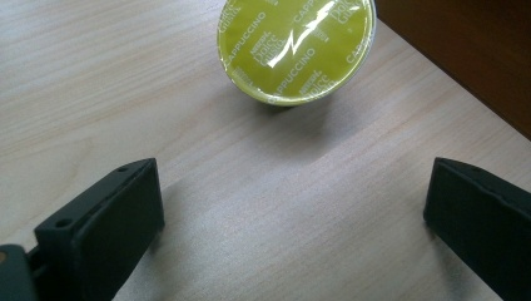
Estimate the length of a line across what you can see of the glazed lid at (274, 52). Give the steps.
Physical span ≈ 5.1 cm
Edge pixels: (219, 52), (367, 52)
Apparent span = 367 − 219 = 148 px
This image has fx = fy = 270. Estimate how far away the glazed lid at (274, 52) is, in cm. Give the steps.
Distance = focal length × physical span / apparent span = 270 × 5.1 / 148 = 9.3 cm
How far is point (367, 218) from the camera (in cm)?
10.0
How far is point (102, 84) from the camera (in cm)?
12.6
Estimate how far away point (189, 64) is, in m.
0.13
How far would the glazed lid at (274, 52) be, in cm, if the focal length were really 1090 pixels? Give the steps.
Distance = focal length × physical span / apparent span = 1090 × 5.1 / 148 = 37.6 cm
